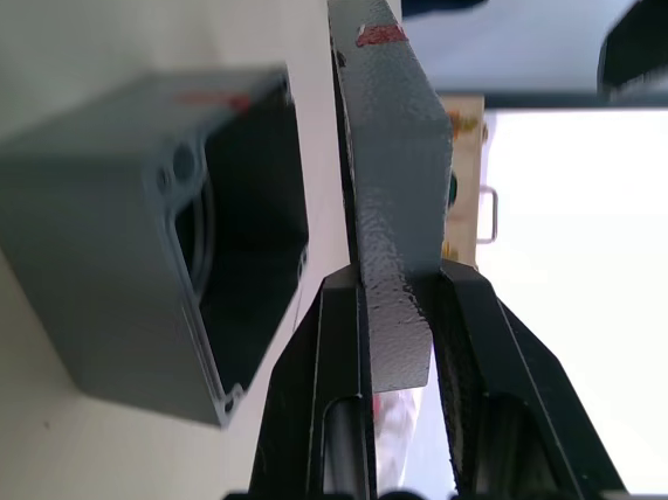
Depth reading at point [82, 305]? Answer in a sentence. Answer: The image puts point [82, 305] at a depth of 9.5 cm.
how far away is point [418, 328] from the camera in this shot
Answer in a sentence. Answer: The z-distance from the camera to point [418, 328] is 9.8 cm.
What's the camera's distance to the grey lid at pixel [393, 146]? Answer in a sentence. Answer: The camera depth at the grey lid at pixel [393, 146] is 7.5 cm.
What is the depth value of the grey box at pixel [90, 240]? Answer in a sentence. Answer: The range from the camera to the grey box at pixel [90, 240] is 8.5 cm.
